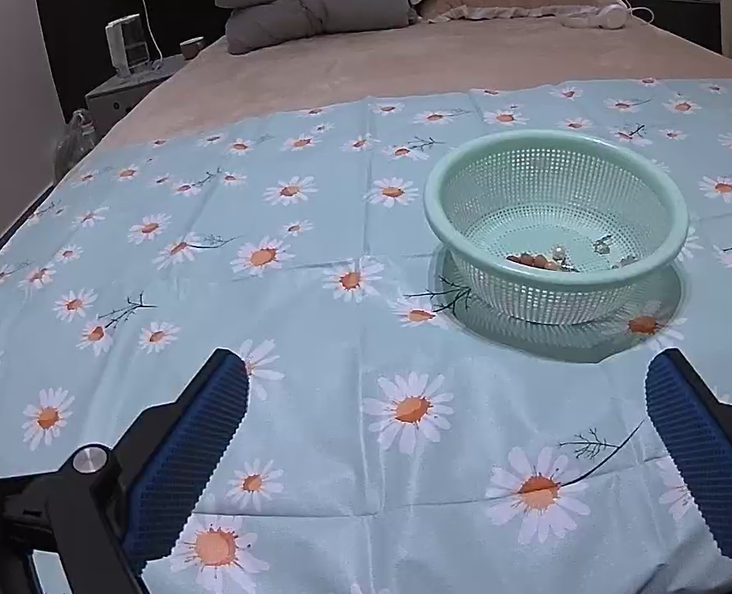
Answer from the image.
**Question:** Looking at this photo, what's the depth of point (38, 18) (cm)?
**Answer:** 171.9 centimetres.

**Question:** Which is the more faraway one, point (509, 591) or point (543, 45)?
**Answer:** Point (543, 45).

**Question:** Please report the distance between the lens and point (565, 371). Report lengths in cm.
**Answer:** 32.5 centimetres.

**Question:** Between point (255, 13) and point (138, 40), which is nearer the lens?
**Answer:** Point (255, 13).

**Question:** How far into the scene is point (242, 194), counting from the camera (cm)?
**Answer:** 60.4 centimetres.

**Question:** Estimate how far point (543, 45) lies from point (242, 194) in the physical scene. Report lengths in cm.
**Answer:** 84.9 centimetres.

